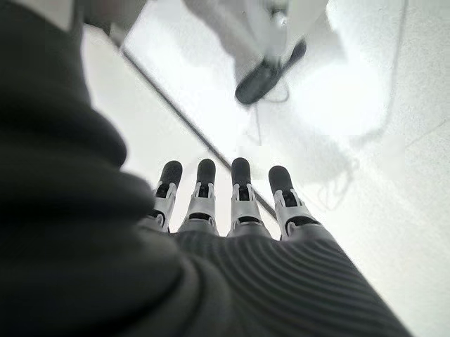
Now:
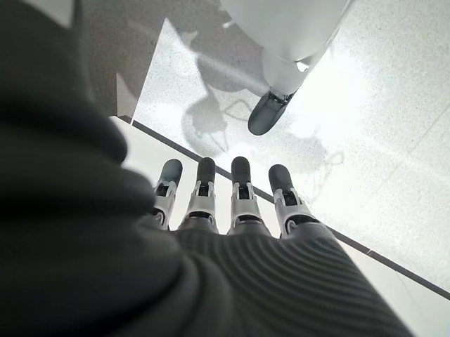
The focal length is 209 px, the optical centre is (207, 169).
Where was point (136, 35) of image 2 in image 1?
out of view
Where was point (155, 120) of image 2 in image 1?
[145, 53]
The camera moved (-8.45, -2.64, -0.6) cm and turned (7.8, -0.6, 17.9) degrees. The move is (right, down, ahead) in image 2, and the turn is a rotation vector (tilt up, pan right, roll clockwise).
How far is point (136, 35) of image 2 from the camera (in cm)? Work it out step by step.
Match in image 1: out of view, so can't triangulate
Depth ≈ 54.4 cm
